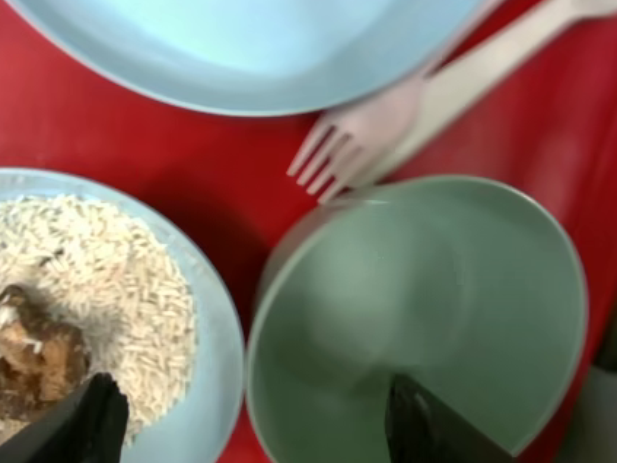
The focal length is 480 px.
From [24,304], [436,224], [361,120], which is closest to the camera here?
[24,304]

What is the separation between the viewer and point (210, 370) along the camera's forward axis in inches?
6.02

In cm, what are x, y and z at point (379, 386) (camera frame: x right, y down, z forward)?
(3.0, 6.6, 20.7)

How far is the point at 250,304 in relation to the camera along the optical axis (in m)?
0.18

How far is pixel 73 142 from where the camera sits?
0.15 metres

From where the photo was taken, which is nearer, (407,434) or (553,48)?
(407,434)

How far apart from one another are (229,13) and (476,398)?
0.17 m

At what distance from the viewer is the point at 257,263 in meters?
0.18

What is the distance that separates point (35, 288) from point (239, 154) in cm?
8.2

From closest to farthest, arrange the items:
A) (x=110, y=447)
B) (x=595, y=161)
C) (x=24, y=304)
(x=110, y=447) < (x=24, y=304) < (x=595, y=161)

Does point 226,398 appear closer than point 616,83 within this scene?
Yes

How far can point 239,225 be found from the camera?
0.576 feet

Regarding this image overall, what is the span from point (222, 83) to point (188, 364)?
9.5cm

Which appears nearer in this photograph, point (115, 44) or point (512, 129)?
point (115, 44)

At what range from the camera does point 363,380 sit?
0.677 ft

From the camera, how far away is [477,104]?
19.3 centimetres

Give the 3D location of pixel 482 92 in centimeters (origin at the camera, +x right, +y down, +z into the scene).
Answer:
(6.3, -5.1, 18.0)

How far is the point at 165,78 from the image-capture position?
5.75 inches

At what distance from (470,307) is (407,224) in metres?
0.04

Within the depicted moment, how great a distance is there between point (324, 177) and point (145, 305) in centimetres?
7.9

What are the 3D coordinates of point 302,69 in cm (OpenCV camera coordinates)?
(-0.2, -5.5, 16.3)

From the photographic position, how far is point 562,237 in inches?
6.32

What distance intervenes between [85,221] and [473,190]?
123 mm
